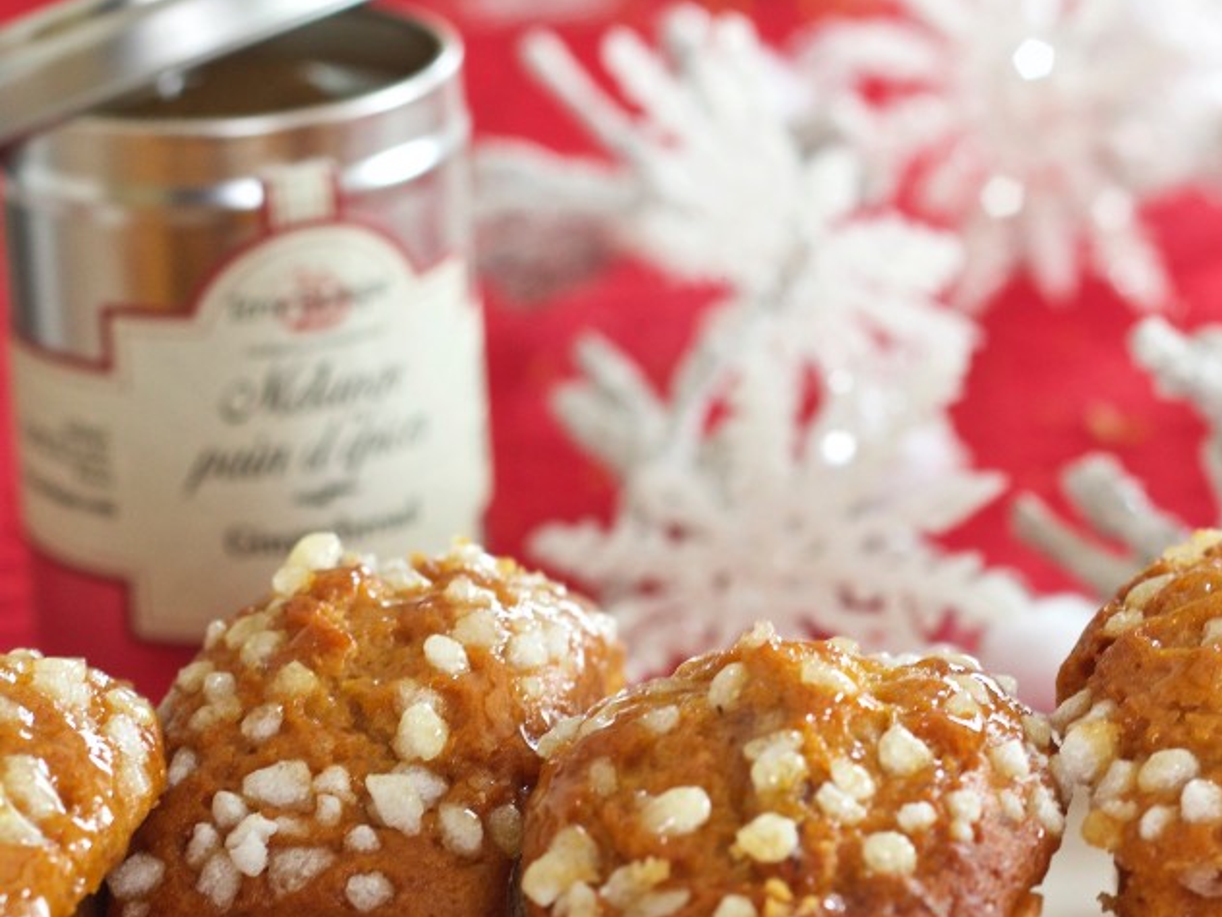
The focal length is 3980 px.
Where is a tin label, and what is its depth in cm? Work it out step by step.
Position in the image: (258, 426)
Edge pixels: (24, 517), (480, 343)
Apparent size = √((480 − 24)² + (517 − 343)²) = 488 px
True size ≈ 6.0 cm
Depth = focal length × true size / apparent size = 3980 × 6.0 / 488 = 48.9 cm
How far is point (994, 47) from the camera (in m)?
0.591
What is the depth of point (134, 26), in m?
0.459
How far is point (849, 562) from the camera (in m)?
0.504
